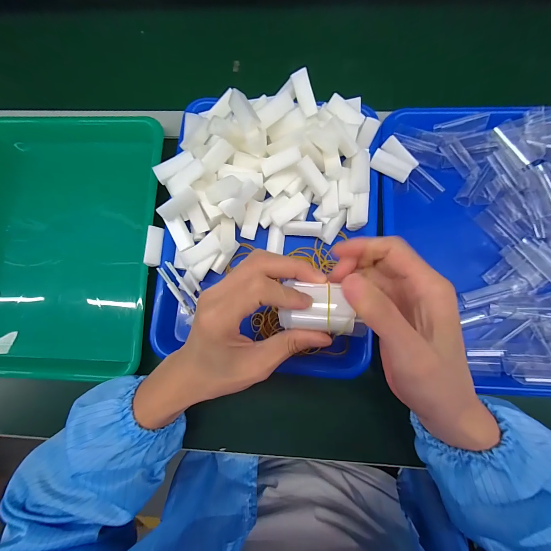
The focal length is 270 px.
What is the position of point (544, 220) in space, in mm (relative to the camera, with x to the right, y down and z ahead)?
(293, -58, 309)

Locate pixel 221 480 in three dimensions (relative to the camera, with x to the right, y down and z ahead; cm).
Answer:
(-6.8, 25.8, 32.8)

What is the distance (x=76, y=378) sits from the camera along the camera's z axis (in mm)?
506

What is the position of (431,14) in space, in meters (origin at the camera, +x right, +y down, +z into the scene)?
(0.779, -1.301, 1.457)

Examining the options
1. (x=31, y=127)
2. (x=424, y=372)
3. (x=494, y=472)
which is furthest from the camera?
(x=31, y=127)

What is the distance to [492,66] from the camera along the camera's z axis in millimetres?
1426

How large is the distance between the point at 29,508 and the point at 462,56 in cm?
216.6

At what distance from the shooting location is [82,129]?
462mm

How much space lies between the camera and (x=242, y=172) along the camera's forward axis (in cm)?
32.2

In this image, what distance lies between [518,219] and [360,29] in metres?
1.854

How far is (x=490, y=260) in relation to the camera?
0.328 m

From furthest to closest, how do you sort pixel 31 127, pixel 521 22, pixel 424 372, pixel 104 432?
pixel 521 22 > pixel 31 127 > pixel 104 432 > pixel 424 372

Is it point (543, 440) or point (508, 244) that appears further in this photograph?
point (508, 244)

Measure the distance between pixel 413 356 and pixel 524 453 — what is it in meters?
0.124

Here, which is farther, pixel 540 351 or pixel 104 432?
pixel 540 351

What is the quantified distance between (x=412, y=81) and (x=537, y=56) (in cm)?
56.1

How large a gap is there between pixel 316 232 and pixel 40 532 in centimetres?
38.8

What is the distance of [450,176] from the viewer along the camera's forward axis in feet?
1.142

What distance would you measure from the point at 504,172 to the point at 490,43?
1628 mm

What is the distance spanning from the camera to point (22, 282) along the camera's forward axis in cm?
40.5

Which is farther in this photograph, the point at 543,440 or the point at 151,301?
the point at 151,301

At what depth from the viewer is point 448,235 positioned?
34.9 cm

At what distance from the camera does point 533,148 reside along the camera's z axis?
1.120 feet
